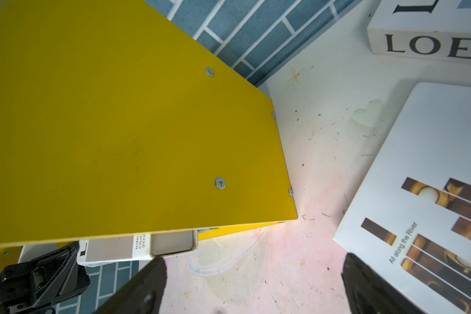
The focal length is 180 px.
Query: With image rows numbered from the top starting at zero, is the row number of the brown-bar book near (435, 160) larger than that of the LOEWE book near (435, 48)?
Result: yes
Query: If the LOEWE book near (435, 48) were pushed farther away from the gripper in the camera view, which side of the gripper would it end up on, left or right?
Result: right
